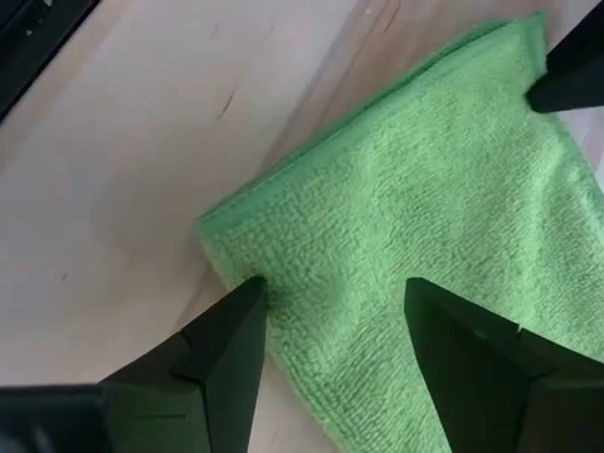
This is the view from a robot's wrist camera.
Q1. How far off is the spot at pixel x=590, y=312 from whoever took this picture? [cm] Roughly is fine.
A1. 16 cm.

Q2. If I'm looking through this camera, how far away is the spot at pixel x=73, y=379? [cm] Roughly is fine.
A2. 10 cm.

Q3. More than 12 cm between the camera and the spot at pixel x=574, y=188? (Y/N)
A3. Y.

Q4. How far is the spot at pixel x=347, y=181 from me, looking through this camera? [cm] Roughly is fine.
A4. 12 cm.

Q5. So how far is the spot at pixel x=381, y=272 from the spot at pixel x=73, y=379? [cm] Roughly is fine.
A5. 9 cm.

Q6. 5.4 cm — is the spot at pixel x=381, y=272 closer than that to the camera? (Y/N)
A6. N.

